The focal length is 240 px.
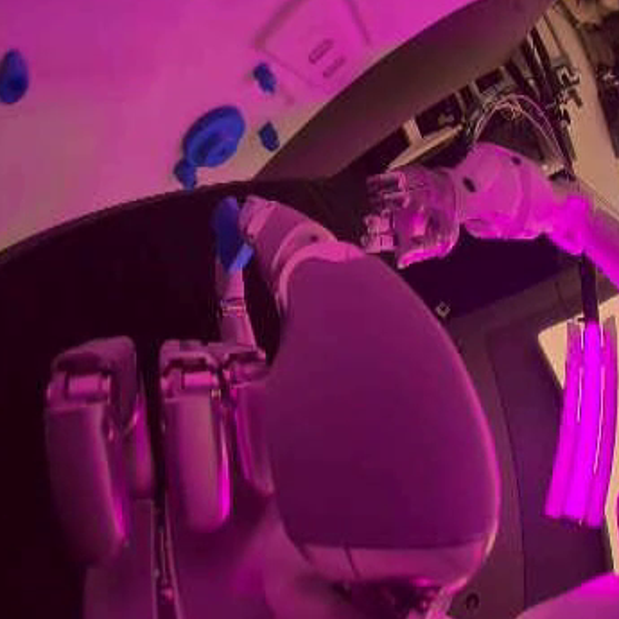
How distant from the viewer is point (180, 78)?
113mm

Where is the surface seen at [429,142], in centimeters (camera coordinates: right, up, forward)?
(73.4, 80.0, 124.3)

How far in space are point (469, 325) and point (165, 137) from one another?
10.158 ft

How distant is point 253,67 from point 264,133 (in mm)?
93

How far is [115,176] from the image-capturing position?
0.475 feet

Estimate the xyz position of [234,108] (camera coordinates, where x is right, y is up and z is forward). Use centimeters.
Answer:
(-6.1, 13.8, 17.4)

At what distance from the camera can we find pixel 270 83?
0.513 feet

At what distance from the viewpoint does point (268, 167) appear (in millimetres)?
365

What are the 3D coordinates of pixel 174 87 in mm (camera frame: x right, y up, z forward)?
(-84, 118, 117)

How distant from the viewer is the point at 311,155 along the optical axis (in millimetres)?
428

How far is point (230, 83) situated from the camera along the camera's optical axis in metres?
0.149

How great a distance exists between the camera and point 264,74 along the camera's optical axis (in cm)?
15.3

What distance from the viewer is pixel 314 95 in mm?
237

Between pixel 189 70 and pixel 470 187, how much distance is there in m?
0.306

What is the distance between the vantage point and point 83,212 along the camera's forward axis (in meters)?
0.145

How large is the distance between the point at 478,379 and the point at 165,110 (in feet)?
8.842

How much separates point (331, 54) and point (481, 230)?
0.910ft

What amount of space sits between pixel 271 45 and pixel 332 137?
0.298 m
